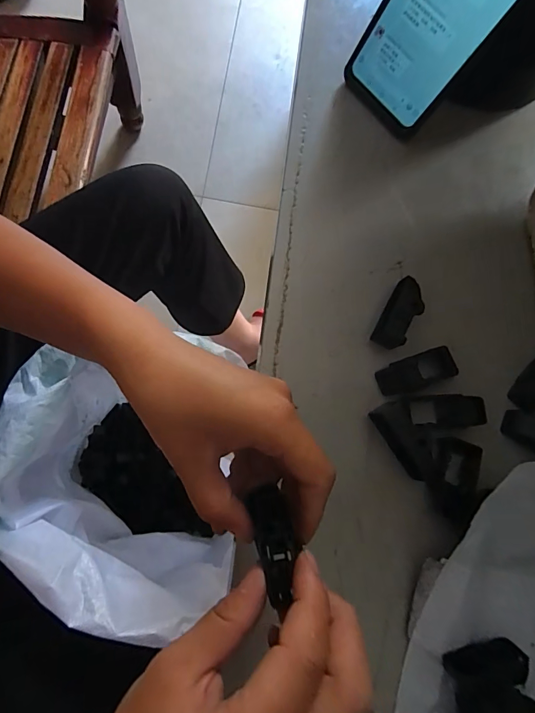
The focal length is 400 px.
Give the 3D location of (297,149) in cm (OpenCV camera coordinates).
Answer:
(2.1, -16.9, 30.9)

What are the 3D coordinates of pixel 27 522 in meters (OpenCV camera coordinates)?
(-0.238, 0.157, 0.387)

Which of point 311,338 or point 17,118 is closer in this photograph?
point 311,338

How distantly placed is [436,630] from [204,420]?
0.667 ft

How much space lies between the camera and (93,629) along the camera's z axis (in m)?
0.339

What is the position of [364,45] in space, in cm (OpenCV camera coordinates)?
(7.2, -24.2, 29.6)

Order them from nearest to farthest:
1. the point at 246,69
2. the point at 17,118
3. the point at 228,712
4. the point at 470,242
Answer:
1. the point at 228,712
2. the point at 470,242
3. the point at 17,118
4. the point at 246,69

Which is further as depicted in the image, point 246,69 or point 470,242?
point 246,69

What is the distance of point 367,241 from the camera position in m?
0.307

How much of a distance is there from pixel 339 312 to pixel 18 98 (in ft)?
2.071

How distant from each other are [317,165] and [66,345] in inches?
9.09

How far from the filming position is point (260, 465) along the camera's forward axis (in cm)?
23.1

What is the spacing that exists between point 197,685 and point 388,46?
0.398 metres

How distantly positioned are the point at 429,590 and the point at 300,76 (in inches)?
15.21

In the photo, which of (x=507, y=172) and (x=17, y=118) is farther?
(x=17, y=118)

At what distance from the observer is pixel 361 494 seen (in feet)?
0.921

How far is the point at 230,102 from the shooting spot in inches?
37.52

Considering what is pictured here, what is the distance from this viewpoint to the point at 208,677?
0.177m

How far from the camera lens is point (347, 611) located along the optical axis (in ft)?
0.597

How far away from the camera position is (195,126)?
0.887 meters

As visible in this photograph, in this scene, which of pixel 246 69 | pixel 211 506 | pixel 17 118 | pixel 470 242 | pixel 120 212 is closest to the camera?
pixel 211 506

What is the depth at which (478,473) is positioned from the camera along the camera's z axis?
28.1 centimetres

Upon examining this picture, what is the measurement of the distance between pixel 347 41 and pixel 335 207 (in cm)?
16.2
